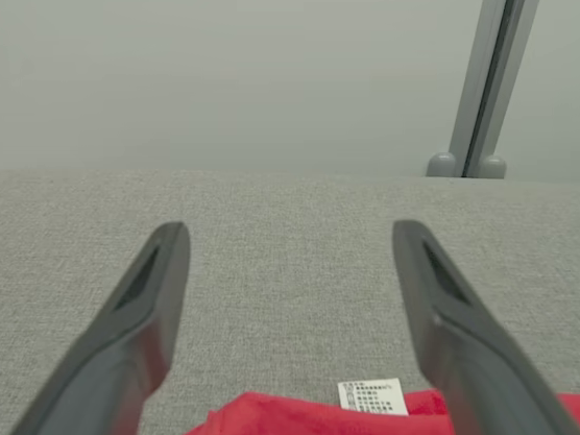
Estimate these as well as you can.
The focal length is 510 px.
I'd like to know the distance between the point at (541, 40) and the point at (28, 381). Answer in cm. 69.6 centimetres
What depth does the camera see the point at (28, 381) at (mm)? 235 millimetres
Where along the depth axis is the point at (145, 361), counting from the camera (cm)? 8.1 centimetres
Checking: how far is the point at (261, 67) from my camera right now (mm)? 685 millimetres
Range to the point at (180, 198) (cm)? 38.1 centimetres
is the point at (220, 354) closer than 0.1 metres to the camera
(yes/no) no
